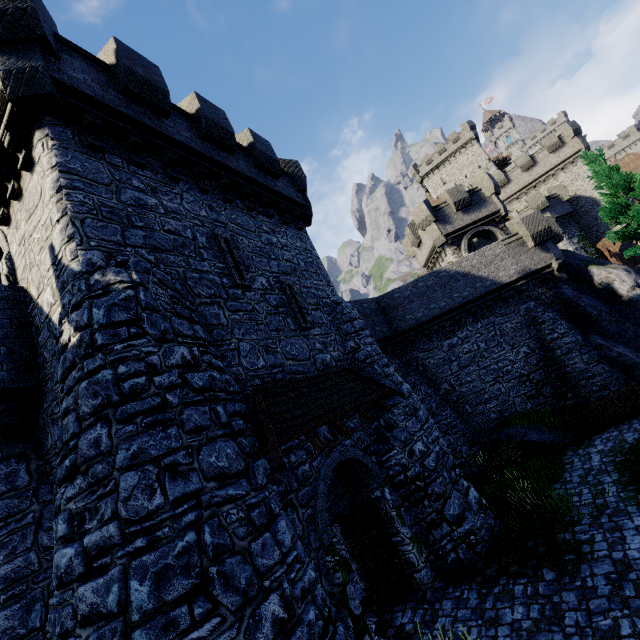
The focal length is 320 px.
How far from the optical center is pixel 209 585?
4.12 metres

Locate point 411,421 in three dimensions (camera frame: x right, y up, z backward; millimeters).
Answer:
(3121, -3462, -10914)

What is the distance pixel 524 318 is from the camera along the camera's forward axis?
18.6 m

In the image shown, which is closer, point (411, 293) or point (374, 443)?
point (374, 443)

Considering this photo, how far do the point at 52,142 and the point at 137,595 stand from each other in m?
8.68

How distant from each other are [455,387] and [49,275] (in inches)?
716

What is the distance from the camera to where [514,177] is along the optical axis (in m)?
38.8

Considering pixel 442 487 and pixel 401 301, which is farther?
pixel 401 301

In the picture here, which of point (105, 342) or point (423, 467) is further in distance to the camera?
point (423, 467)

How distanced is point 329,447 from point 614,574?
253 inches

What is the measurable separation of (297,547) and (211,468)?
2169 mm

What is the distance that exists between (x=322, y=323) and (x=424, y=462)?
5.71 m

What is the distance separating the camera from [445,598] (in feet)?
27.0

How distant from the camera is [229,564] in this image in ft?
14.1

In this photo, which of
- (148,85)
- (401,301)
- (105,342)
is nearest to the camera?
(105,342)

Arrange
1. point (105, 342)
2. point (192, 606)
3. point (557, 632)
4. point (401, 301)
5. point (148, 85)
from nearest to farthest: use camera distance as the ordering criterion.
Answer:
point (192, 606) < point (105, 342) < point (557, 632) < point (148, 85) < point (401, 301)

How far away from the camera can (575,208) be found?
35.9m

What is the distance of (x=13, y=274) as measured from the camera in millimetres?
7941

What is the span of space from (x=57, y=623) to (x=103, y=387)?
10.0 ft

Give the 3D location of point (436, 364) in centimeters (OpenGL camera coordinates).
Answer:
(675, -258, -1853)

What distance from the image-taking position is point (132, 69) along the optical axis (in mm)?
8805

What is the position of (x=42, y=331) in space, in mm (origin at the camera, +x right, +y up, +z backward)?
(-6003, -249, -6922)

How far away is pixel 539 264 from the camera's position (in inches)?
742
